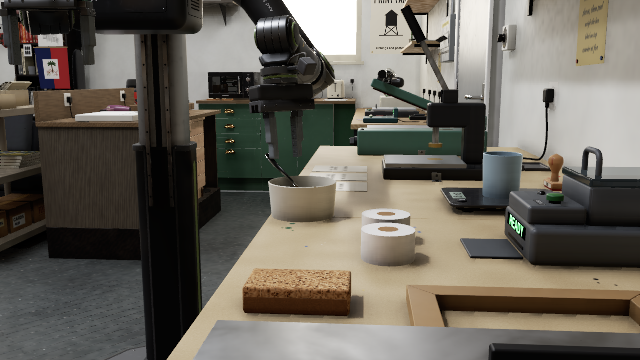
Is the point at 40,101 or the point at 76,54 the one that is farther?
the point at 76,54

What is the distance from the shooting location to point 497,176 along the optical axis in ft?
3.516

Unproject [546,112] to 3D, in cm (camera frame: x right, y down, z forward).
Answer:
(65.3, -19.4, 167.4)

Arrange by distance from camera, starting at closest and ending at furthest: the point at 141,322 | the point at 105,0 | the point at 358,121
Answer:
the point at 105,0, the point at 141,322, the point at 358,121

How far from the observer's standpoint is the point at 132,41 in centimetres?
610.9

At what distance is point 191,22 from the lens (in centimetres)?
139.7

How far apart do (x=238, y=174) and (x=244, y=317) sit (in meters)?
5.129

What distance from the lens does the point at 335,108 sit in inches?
216.82

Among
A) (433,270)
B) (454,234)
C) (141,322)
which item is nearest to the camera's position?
(433,270)

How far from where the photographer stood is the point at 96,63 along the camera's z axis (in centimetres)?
618.0

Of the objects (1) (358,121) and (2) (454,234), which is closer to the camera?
(2) (454,234)

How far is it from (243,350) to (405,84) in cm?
578.3

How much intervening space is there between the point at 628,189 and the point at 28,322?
8.757 ft

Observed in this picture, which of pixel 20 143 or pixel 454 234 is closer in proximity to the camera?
pixel 454 234

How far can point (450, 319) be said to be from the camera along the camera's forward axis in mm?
582

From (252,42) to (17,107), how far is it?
2736 millimetres

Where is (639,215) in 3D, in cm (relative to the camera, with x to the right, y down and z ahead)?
(40.7, 4.5, 74.1)

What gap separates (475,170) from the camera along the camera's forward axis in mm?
1364

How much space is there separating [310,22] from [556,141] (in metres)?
4.716

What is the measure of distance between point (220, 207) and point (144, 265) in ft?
10.744

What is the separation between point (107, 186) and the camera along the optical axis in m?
3.511

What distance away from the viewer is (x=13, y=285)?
3146 millimetres

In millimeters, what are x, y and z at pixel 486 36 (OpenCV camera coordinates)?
(686, -592, 2395)
